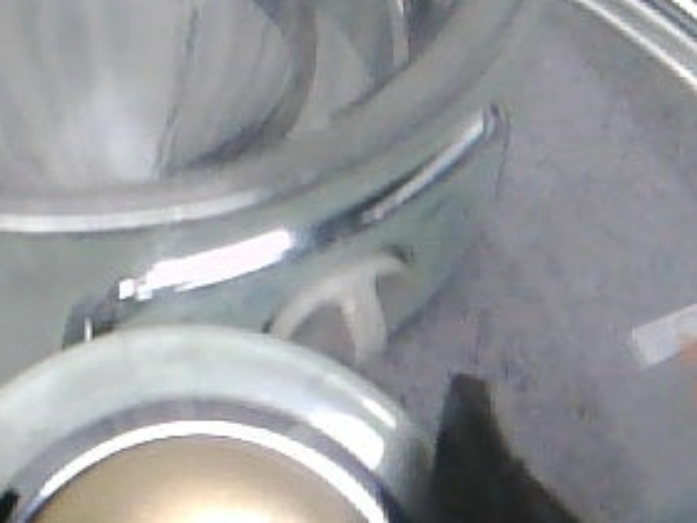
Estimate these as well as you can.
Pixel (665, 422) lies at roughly 385 millimetres from the camera.
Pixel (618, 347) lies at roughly 396 millimetres from the camera.
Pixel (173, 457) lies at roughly 112 millimetres from the camera.
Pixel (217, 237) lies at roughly 250 millimetres from the camera.
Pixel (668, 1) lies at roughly 180 millimetres from the camera.
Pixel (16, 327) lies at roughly 272 millimetres from the camera.
